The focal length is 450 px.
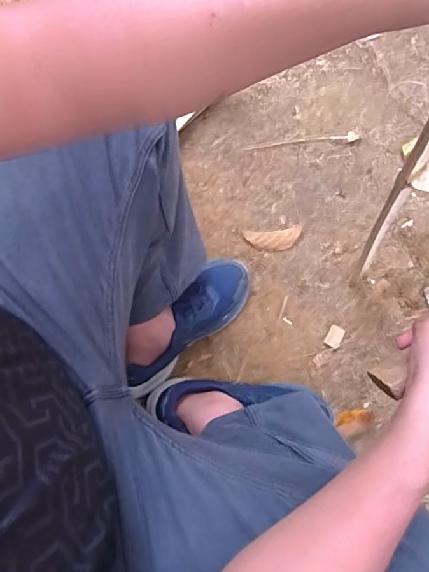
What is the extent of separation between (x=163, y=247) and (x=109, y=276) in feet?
0.435

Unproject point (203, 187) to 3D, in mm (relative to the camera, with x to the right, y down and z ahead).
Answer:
(-20, -188, 866)

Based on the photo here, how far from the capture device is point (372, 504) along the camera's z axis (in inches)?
12.00

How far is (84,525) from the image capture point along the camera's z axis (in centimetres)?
30.5

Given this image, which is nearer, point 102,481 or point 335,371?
point 102,481

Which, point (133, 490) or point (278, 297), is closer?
point (133, 490)

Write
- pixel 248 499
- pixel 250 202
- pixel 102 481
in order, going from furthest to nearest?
pixel 250 202
pixel 248 499
pixel 102 481

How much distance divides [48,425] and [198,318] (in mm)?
428

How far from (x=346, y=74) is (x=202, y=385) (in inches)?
26.46

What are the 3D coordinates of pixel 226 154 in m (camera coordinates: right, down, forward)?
(0.023, -0.256, 0.884)

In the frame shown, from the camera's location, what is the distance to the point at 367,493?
30.9 cm

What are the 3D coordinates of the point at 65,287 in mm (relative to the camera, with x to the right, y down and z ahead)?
(-158, 2, 481)

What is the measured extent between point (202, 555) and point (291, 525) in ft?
0.374

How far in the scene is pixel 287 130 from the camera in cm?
87.5

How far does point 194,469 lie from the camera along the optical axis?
17.87 inches

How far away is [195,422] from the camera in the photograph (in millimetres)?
651

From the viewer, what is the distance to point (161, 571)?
0.404 meters

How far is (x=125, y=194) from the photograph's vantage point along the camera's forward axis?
0.480 meters

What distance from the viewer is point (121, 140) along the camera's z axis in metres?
0.451

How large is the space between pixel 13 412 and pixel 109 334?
223mm

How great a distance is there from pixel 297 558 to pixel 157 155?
386mm

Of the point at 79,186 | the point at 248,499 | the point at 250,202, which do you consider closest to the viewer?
the point at 248,499
